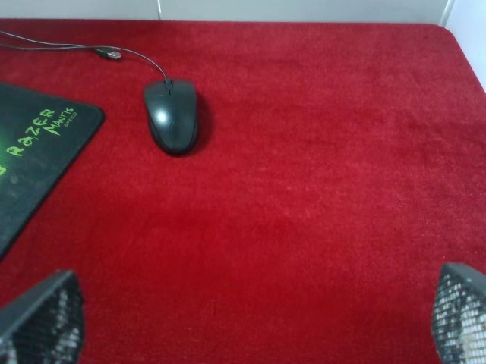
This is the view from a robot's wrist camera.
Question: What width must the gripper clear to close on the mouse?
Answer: 5.0 cm.

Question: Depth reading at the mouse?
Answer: 48.5 cm.

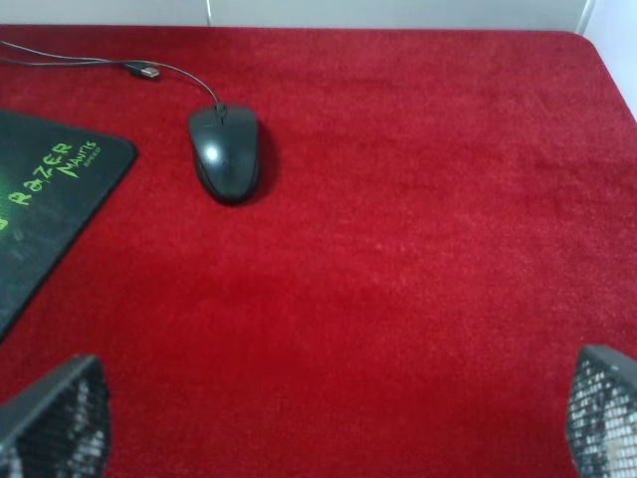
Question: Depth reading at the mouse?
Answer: 48.5 cm.

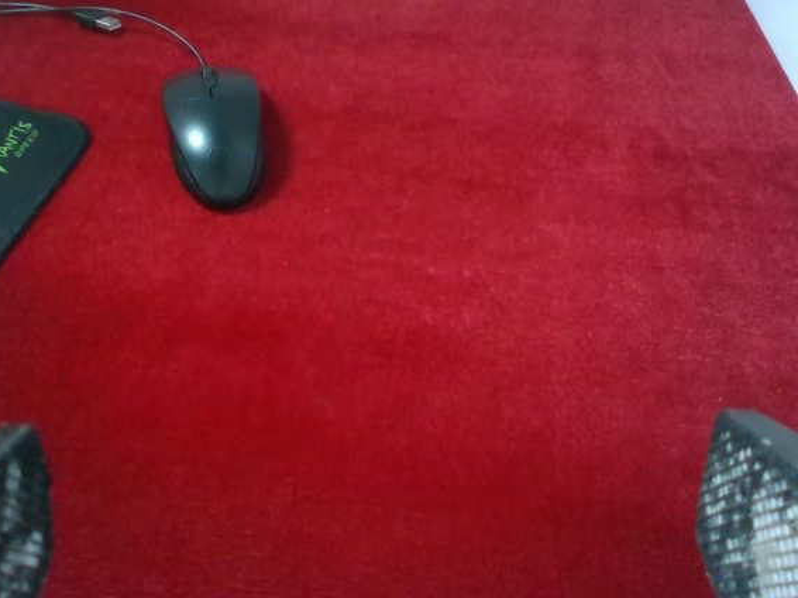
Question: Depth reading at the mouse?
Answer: 48.6 cm.

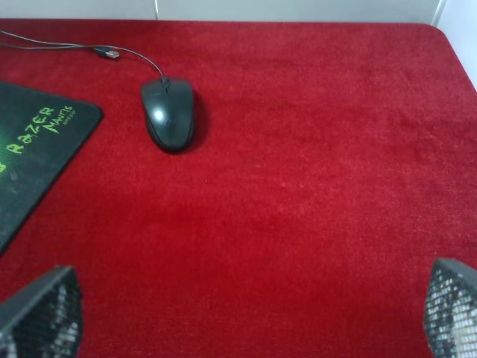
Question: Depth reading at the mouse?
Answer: 48.6 cm.

